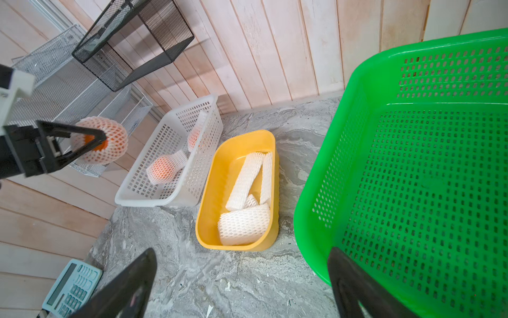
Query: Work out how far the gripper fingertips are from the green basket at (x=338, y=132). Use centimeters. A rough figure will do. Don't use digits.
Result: twenty-five centimetres
